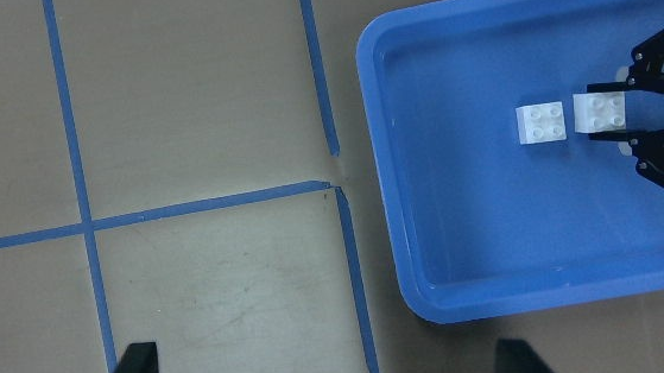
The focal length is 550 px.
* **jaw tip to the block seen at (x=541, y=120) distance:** 14.6 inches
